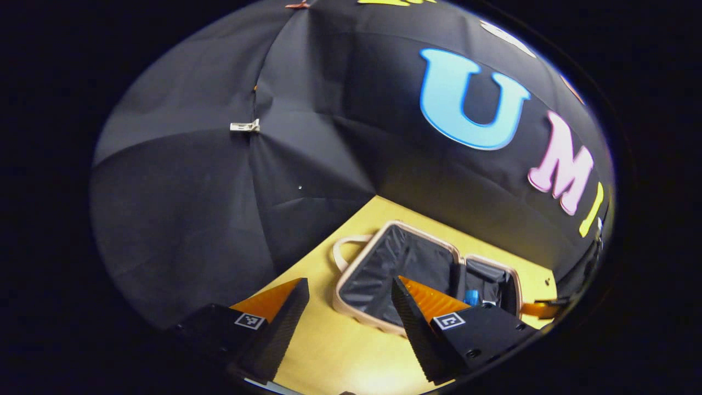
depth of the point at (x=426, y=111): 36.3 cm
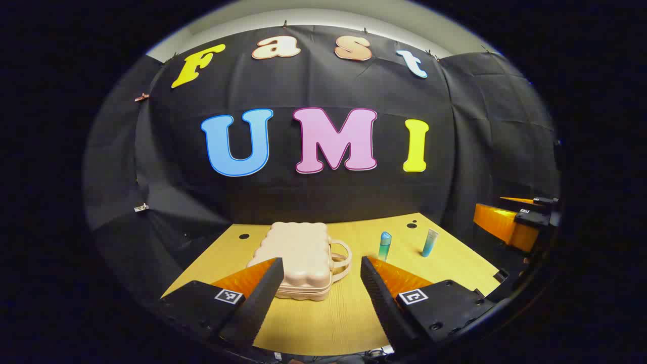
depth of the point at (x=255, y=211): 75.3 cm
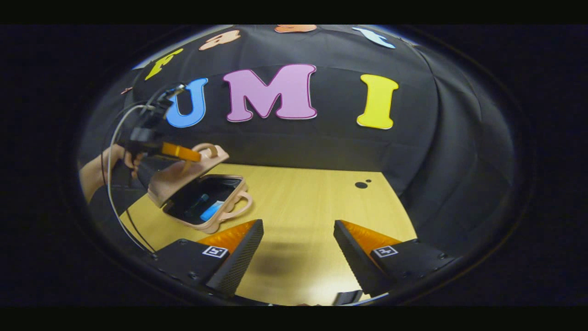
depth of the point at (x=216, y=243): 8.9 cm
